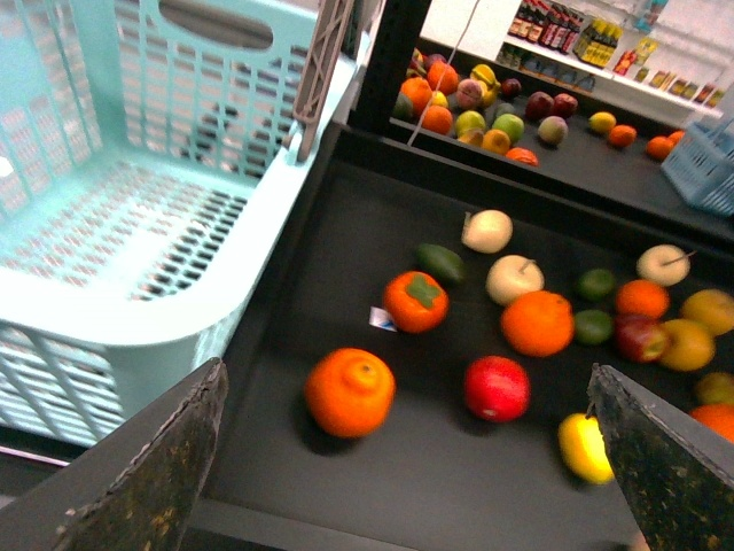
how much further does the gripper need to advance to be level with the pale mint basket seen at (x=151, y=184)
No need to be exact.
Roughly 37 centimetres
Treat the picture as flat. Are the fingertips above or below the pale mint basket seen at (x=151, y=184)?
Below
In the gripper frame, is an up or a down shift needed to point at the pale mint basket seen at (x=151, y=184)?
Down
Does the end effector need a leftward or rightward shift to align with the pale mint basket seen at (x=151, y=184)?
Left
